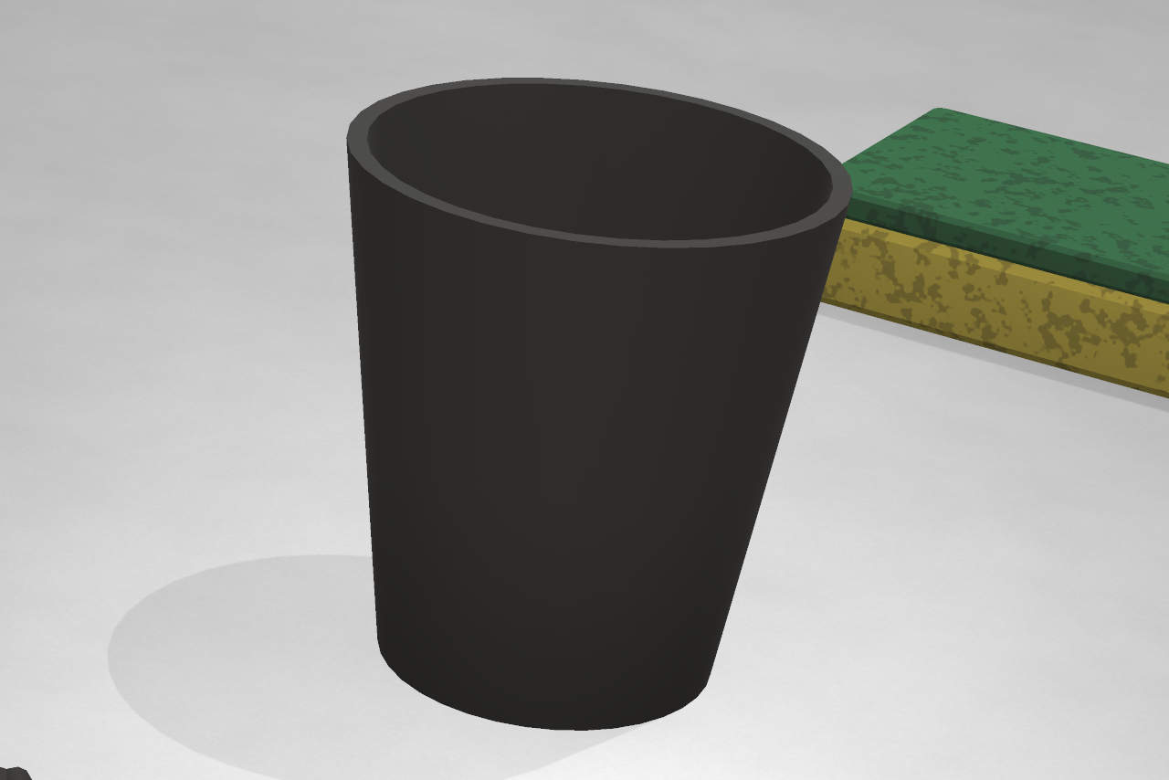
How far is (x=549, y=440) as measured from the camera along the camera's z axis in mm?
488

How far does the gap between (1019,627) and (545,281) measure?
130mm

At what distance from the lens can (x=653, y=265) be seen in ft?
1.556

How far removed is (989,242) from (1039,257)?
11 mm

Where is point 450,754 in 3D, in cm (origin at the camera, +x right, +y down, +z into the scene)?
(-2.0, 5.4, 50.3)

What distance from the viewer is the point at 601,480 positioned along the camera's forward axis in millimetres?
492

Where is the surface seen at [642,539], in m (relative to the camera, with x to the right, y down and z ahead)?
(0.009, 0.022, 0.499)

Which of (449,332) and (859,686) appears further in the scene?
(859,686)

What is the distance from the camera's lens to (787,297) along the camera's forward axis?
1.611ft

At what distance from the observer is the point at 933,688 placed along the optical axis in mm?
540

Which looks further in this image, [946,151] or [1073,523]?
[946,151]

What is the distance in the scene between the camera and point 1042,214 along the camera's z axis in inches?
26.94

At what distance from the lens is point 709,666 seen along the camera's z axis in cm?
52.9

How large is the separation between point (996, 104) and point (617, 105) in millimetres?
315

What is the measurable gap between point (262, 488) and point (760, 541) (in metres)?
0.086

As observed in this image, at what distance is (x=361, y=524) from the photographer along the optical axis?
1.884 ft

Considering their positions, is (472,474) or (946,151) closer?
(472,474)
